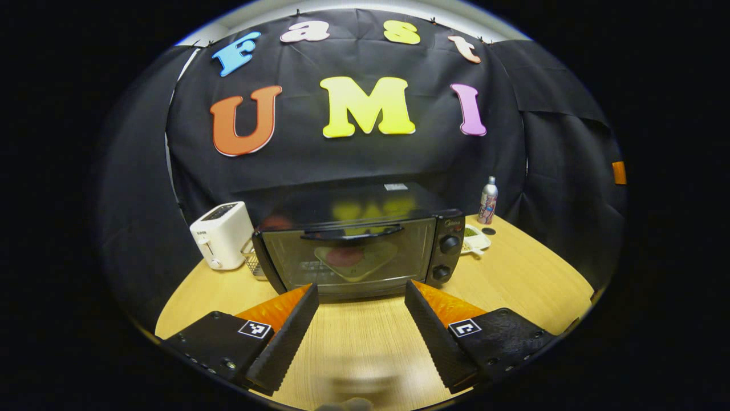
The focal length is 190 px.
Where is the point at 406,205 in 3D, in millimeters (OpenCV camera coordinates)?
(67, -7, 276)

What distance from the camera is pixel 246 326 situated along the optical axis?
60 mm

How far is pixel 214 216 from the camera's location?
1.156 feet

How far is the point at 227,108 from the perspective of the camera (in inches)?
16.48

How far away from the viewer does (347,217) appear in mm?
246

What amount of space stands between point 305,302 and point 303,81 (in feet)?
2.32

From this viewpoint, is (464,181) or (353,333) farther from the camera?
(464,181)

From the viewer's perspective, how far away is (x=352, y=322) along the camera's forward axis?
0.25 m

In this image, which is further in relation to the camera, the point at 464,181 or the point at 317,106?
the point at 464,181

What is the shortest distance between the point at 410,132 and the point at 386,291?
566 millimetres

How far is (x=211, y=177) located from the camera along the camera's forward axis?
1.565ft

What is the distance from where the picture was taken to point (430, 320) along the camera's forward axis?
0.273 feet

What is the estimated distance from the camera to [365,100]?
0.53 m

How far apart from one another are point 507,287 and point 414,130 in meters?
0.61

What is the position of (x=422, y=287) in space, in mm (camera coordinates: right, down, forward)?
(47, 71, 128)

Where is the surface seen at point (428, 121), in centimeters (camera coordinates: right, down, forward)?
(23.6, -36.4, 56.6)

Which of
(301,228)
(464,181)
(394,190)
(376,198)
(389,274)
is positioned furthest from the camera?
(464,181)

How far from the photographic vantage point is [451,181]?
644 mm

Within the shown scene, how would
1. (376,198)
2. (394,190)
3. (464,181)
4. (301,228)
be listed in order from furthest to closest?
(464,181) → (394,190) → (376,198) → (301,228)

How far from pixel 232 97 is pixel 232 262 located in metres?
0.64

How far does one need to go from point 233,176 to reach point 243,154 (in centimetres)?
9.3

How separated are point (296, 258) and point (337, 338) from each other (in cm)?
16.3

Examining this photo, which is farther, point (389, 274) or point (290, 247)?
point (389, 274)
